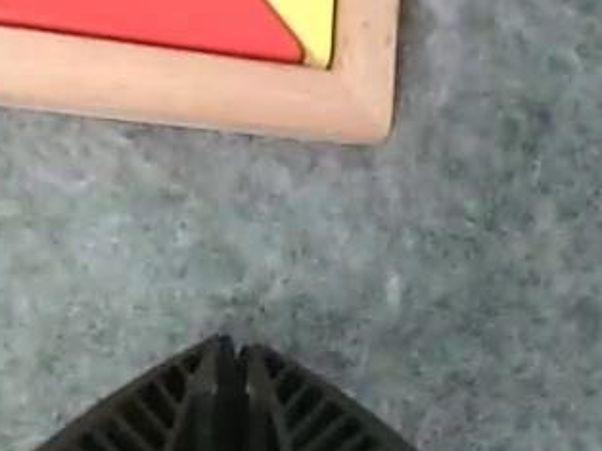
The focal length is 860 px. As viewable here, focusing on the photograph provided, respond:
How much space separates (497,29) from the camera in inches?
5.90

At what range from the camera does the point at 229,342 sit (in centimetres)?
13.1

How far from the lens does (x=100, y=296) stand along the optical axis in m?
0.133

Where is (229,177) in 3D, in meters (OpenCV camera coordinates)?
(-0.012, -0.008, 0.138)

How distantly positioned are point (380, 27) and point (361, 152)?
2.0 centimetres

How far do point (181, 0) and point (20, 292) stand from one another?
0.165 feet

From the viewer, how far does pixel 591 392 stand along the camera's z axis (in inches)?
5.88

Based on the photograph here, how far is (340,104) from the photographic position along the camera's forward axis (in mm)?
135

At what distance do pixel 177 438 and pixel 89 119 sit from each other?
0.055 metres

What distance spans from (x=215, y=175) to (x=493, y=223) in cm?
4.8

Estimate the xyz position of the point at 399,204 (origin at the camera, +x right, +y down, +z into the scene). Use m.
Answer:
(0.016, -0.004, 0.144)

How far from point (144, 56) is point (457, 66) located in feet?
0.176

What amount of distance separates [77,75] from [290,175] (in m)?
0.037

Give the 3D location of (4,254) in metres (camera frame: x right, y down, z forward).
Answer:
(-0.045, 0.004, 0.131)

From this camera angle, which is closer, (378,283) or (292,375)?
(292,375)

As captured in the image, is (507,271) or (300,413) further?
(507,271)

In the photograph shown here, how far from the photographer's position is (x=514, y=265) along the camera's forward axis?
0.148 m

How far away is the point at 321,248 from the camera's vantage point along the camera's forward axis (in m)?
0.141

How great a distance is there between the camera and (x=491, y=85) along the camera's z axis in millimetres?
149

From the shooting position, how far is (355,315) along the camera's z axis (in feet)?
0.463
